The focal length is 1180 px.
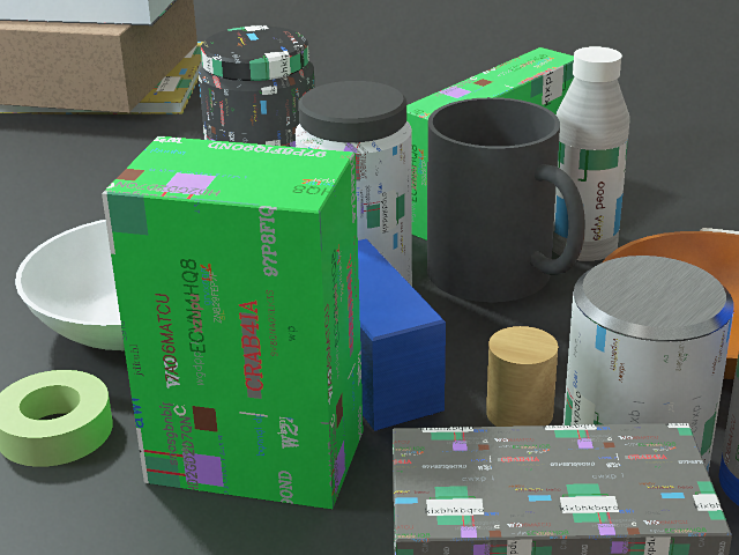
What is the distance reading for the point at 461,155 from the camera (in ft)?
2.341

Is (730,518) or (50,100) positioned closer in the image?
(730,518)

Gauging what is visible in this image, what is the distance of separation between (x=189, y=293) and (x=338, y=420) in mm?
100

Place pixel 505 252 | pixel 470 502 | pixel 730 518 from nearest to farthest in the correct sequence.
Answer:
pixel 470 502 < pixel 730 518 < pixel 505 252

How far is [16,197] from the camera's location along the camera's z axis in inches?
35.58

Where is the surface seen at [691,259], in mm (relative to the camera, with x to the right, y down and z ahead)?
(205, -11, 752)

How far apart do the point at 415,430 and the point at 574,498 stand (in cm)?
7.8

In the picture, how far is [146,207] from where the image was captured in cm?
52.5

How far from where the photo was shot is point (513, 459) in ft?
1.636

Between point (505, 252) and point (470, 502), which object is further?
point (505, 252)

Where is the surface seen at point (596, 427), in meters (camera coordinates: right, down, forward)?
(0.099, 0.065, 0.517)

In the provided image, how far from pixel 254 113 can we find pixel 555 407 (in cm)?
28.6

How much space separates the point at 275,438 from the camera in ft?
1.883

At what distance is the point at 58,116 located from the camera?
3.422 ft

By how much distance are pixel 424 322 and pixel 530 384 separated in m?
0.065

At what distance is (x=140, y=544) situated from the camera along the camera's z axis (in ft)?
1.872

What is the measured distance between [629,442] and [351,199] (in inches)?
6.72

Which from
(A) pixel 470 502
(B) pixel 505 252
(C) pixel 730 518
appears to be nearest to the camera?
(A) pixel 470 502

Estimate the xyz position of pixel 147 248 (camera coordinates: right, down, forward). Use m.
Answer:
(-0.100, -0.013, 0.536)

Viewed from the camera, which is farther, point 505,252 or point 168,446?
point 505,252

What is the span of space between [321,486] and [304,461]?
0.053 feet

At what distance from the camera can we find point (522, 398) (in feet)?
2.058

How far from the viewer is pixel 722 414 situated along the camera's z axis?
649mm
